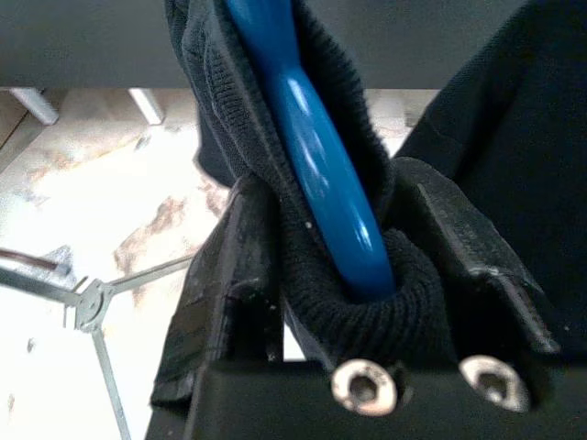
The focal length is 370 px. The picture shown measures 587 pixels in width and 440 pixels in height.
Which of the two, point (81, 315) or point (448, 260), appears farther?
point (81, 315)

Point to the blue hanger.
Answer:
(312, 165)

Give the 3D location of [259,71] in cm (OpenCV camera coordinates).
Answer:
(-0.6, -2.5, 6.4)

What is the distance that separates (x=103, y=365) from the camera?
61.3 cm

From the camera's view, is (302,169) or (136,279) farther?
(136,279)

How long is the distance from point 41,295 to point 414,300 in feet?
1.89

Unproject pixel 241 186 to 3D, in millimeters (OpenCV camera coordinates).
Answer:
(-11, -6, 78)

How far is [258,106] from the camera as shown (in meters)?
0.06

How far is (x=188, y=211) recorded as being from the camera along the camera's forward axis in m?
1.00

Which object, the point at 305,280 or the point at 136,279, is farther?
the point at 136,279

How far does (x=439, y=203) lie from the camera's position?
0.07 meters

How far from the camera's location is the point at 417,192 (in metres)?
0.07

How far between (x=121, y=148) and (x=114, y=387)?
758 millimetres

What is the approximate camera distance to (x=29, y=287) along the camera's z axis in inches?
19.26

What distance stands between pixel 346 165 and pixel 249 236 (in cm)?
2.1

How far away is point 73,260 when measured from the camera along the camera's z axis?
3.164ft

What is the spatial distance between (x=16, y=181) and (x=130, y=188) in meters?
0.40

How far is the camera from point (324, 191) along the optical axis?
0.201 ft
